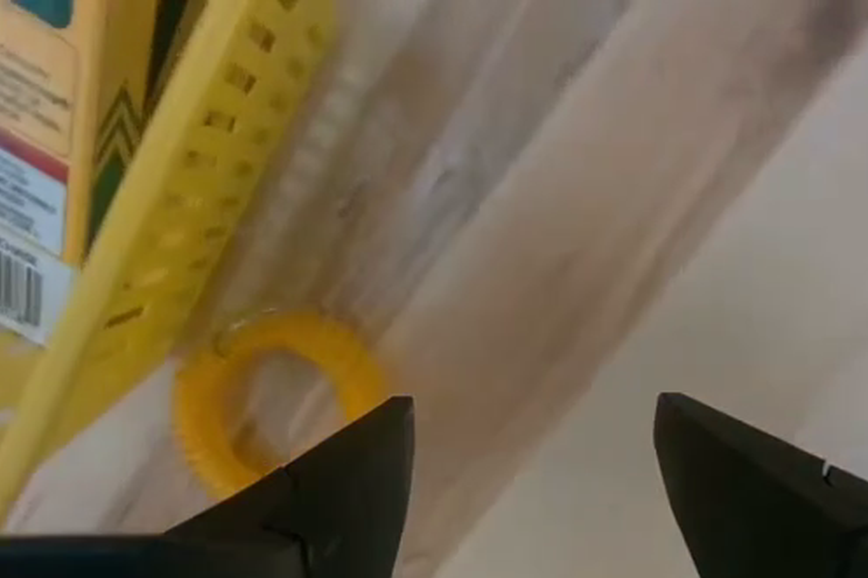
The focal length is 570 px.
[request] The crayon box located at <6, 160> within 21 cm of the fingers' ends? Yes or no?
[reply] Yes
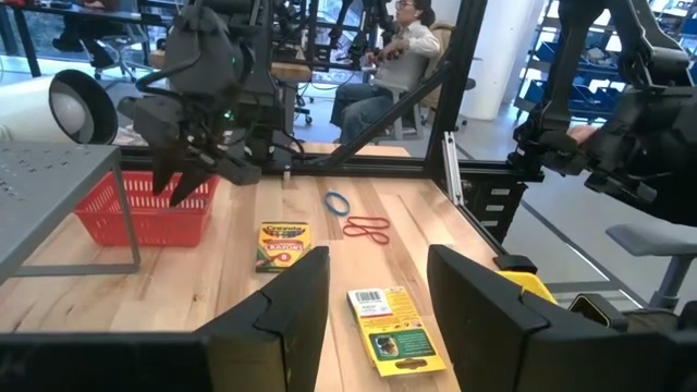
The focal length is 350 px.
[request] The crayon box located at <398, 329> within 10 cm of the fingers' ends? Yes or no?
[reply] No
